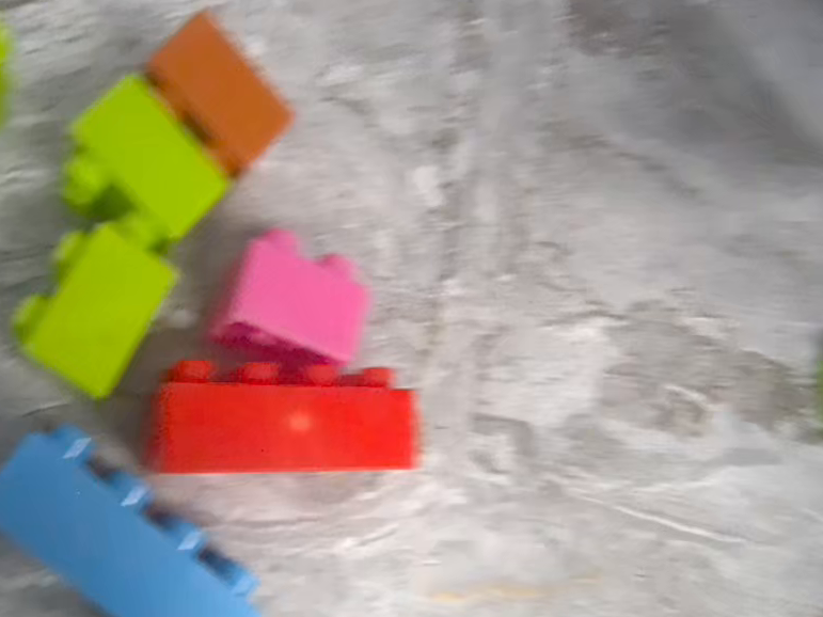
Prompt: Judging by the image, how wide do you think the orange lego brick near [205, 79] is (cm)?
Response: 2.0cm.

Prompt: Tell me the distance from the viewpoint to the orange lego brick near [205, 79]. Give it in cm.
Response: 16.3cm.

